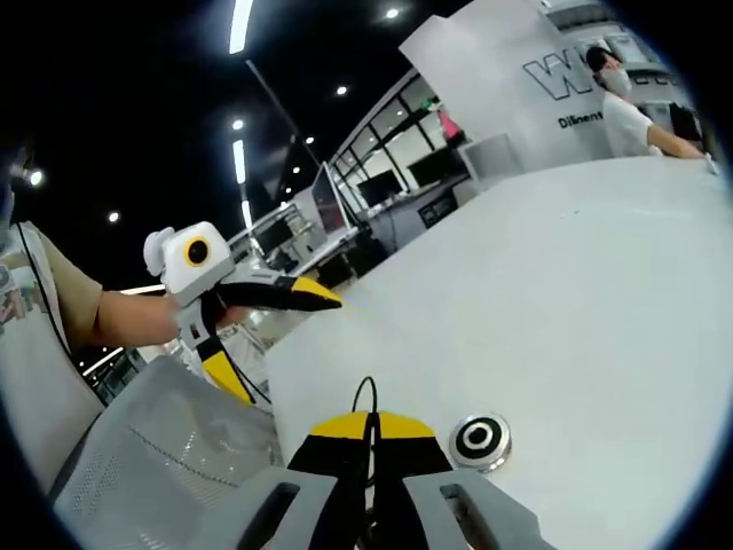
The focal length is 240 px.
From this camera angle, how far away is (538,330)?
189 mm

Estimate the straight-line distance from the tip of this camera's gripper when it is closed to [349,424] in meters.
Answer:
0.043

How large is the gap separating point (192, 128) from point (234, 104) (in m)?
0.501

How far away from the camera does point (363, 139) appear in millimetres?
3704

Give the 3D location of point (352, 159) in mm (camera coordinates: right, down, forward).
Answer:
(-334, -2500, 4156)

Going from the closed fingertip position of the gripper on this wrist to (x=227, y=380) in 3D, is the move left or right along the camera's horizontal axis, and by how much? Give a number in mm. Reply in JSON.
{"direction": "left", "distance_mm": 118}

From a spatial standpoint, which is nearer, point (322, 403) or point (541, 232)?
point (322, 403)

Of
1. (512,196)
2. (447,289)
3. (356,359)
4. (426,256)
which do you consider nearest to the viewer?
(356,359)

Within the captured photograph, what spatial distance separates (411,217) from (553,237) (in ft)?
5.796

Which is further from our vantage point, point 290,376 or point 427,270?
point 427,270

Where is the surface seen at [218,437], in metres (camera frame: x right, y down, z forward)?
(-0.188, 0.182, 0.217)

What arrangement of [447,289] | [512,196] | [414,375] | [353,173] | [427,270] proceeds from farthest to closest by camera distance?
[353,173] → [512,196] → [427,270] → [447,289] → [414,375]

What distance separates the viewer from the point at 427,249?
0.589 m

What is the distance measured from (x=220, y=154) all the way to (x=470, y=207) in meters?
3.083

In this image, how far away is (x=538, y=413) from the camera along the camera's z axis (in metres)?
0.125

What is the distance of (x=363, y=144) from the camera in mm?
3799

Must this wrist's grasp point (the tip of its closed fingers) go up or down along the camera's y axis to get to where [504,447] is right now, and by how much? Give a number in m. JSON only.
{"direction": "down", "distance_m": 0.035}

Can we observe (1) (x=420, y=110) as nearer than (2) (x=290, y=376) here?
No

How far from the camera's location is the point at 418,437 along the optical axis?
7.7 centimetres

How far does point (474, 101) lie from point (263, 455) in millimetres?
2855

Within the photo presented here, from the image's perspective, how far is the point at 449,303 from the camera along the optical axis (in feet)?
1.058

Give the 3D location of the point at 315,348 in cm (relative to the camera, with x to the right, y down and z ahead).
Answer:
(-9.7, 10.5, 42.0)

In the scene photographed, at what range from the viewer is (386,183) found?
2507mm

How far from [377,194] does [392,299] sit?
230.1 centimetres

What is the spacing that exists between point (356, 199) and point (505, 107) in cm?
336.5

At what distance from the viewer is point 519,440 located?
118mm

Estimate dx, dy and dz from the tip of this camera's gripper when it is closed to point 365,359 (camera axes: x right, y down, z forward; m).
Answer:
(-0.009, 0.028, 0.185)
